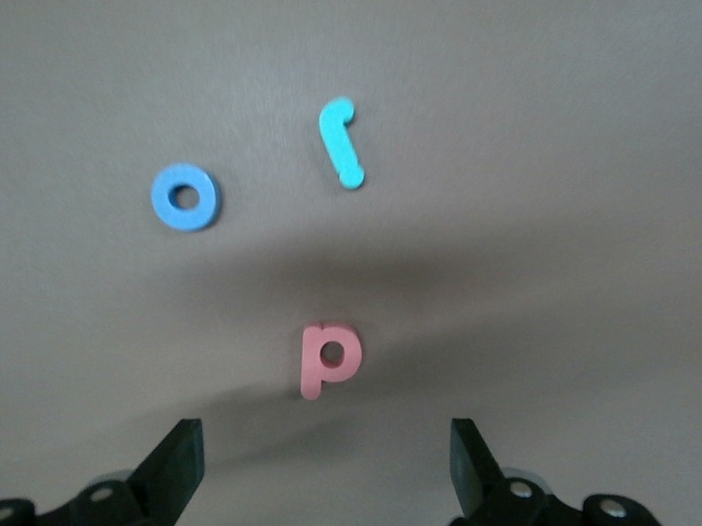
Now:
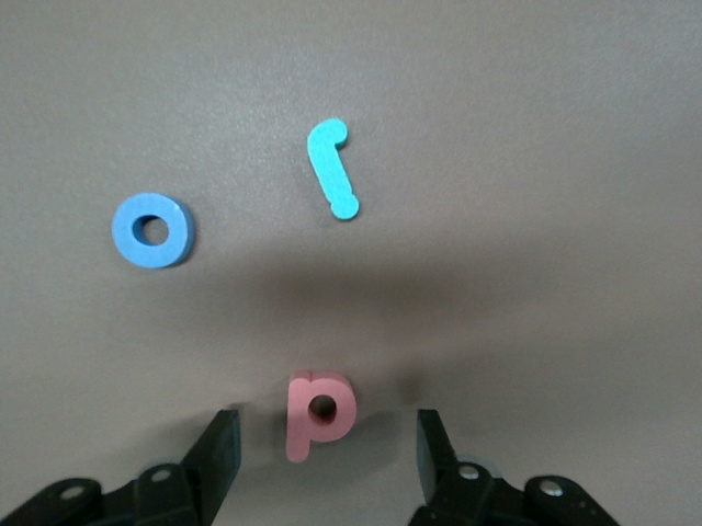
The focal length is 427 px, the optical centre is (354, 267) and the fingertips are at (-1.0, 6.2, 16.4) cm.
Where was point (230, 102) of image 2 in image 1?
[251, 84]
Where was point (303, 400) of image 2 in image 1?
[315, 345]
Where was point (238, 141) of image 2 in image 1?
[258, 119]
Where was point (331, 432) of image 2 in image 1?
[340, 373]
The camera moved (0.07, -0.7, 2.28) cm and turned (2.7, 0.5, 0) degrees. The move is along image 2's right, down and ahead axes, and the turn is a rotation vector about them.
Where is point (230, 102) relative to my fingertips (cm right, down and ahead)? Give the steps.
In image 1: (251, 84)
Lens distortion: small
Corrected for the turn = (251, 84) rotated by (-2.7, -0.5, 0) degrees = (249, 107)
Shift in x = 249 - 230 = 19 px
Pixels from centre = 249 - 354 = -105 px
Depth = (focal length × move right - pixels from centre × move ahead) / shift = (427 × 0.07 - (-105) × 2.28) / 19 = (29.89 - (-239.4)) / 19 = 269.29 / 19 = 14.2 cm
Right of the camera = (x - centre x) × depth / focal length = (230 - 354) × 14.2 / 427 = -4.1 cm
Down from the camera = (y - centre y) × depth / focal length = (102 - 267) × 14.2 / 427 = -5.5 cm
Offset = (right, down, depth) - fingertips = (-4.1, -5.5, 14.2) - (-1.0, 6.2, 16.4) = (-3.1, -11.7, -2.2) cm
Would closing now pinch that exact spot? no
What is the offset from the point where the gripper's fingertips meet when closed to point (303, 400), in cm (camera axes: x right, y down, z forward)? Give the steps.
In image 1: (315, 345)
Lens distortion: small
Corrected for the turn = (315, 345) rotated by (-2.7, -0.5, 0) degrees = (311, 366)
Shift in y = 366 - 400 = -34 px
Pixels from centre = 366 - 267 = 99 px
Depth = (focal length × move down - pixels from centre × move ahead) / shift = (427 × (-0.7) - 99 × 2.28) / (-34) = (-298.9 - 225.72) / (-34) = -524.62 / (-34) = 15.4 cm
Right of the camera = (x - centre x) × depth / focal length = (303 - 354) × 15.4 / 427 = -1.8 cm
Down from the camera = (y - centre y) × depth / focal length = (400 - 267) × 15.4 / 427 = 4.8 cm
Offset = (right, down, depth) - fingertips = (-1.8, 4.8, 15.4) - (-1.0, 6.2, 16.4) = (-0.8, -1.4, -1.0) cm
Would closing now pinch that exact spot? maybe
